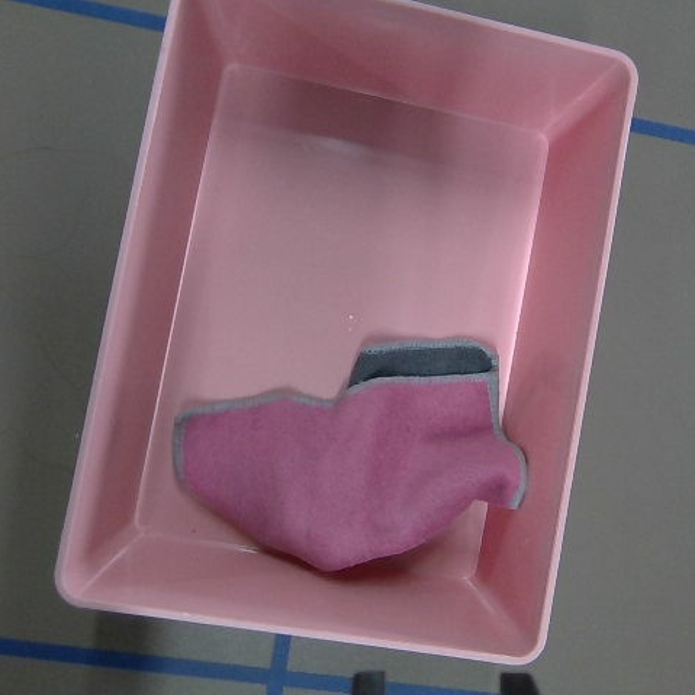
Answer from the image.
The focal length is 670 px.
- Direction in the image for moving the magenta cloth seen at (x=343, y=483) to the pink bin seen at (x=367, y=169)? Answer up or down.
= up
- From this view, does the magenta cloth seen at (x=343, y=483) appear narrower than 7.3 centimeters?
= no
